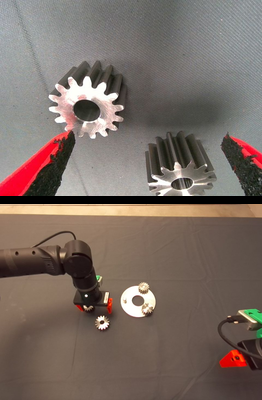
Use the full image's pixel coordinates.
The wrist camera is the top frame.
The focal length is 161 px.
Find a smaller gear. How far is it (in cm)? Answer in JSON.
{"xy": [181, 170], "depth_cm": 10.0}
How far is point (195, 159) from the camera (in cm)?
10.4
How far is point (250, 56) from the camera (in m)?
0.097
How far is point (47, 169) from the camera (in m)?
0.068
